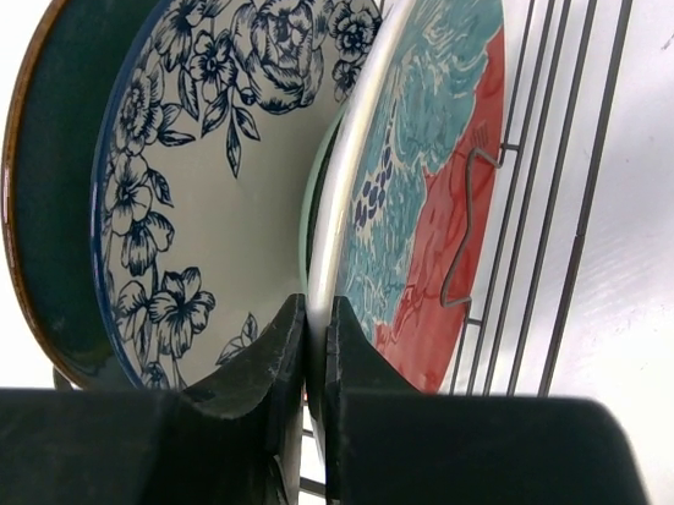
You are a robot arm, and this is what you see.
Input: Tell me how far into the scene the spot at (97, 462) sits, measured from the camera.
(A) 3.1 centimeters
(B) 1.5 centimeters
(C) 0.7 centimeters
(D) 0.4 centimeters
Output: (A)
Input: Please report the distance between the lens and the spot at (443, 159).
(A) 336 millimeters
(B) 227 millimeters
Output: (B)
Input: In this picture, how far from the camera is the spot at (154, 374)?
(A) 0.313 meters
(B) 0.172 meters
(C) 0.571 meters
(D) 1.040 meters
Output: (B)
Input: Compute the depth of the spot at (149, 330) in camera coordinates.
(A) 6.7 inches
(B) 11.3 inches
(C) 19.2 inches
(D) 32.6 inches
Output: (A)
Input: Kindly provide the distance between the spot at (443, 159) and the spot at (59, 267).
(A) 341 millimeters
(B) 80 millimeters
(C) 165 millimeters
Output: (C)
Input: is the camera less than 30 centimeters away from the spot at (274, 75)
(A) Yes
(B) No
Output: (A)
